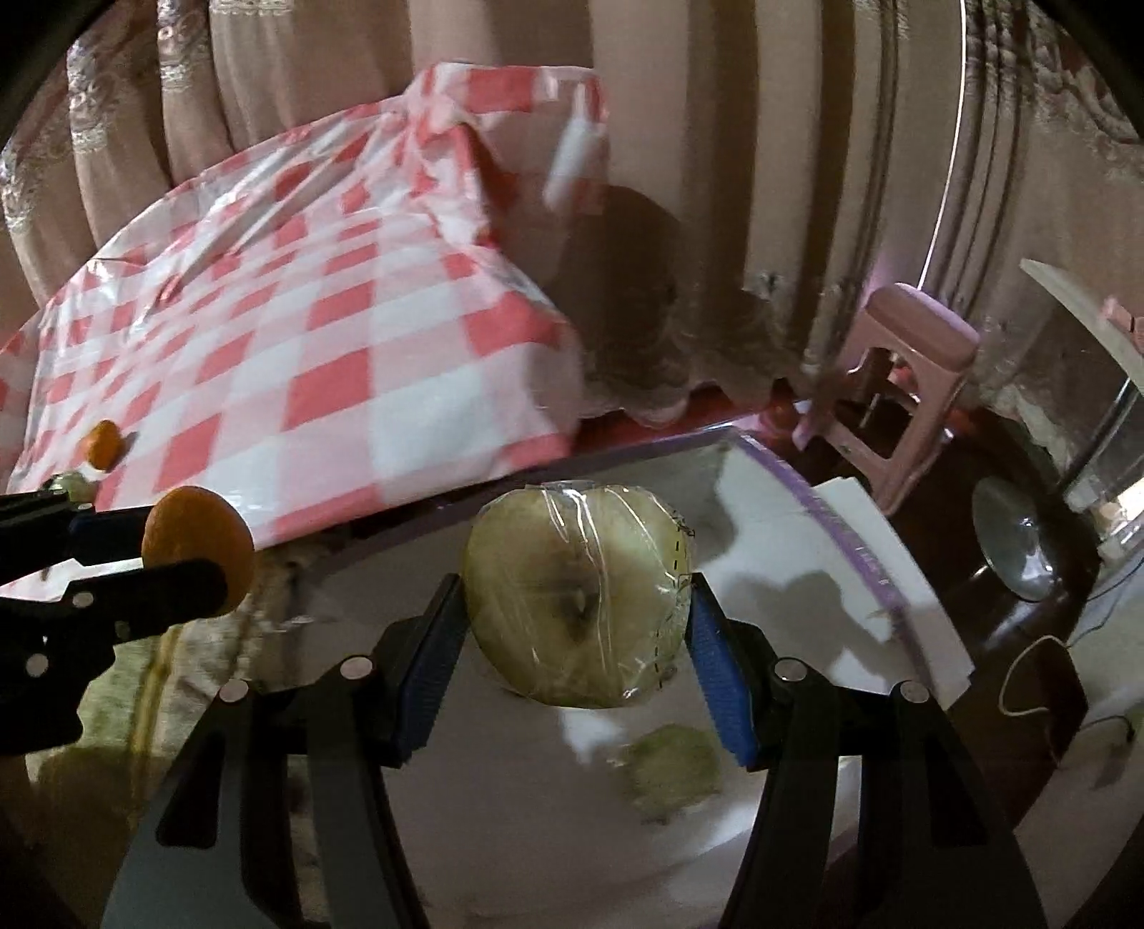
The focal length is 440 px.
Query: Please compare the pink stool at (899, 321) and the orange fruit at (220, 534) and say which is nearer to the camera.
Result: the orange fruit
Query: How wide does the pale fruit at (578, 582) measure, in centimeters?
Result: 5.7 cm
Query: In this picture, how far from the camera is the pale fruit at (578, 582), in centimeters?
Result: 10.8 cm
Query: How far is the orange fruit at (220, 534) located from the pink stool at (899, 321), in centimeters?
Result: 101.8 cm
